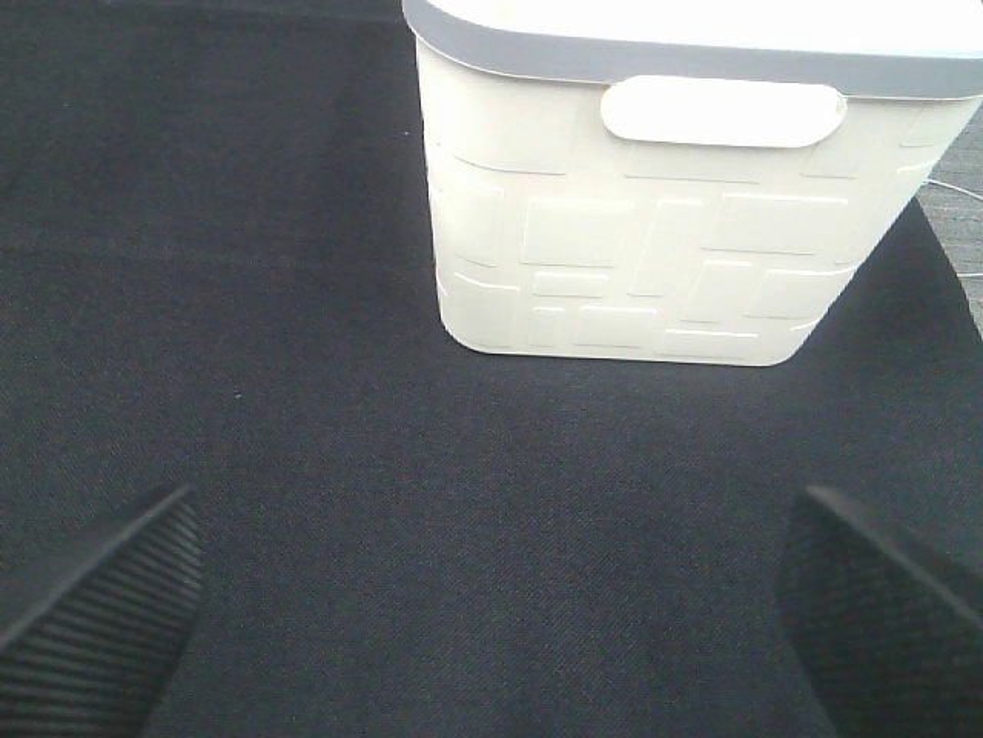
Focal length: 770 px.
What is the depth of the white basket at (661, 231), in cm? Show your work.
Actual size ≈ 20.4 cm
Edge pixels: (429, 182), (922, 182)
Size in pixels = 922 - 429 = 493 px
Distance = focal length · actual size / size in pixels = 770 · 20.4 / 493 = 31.9 cm
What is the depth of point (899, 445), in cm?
39.6
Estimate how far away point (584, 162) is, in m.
0.310
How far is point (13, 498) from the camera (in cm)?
35.2
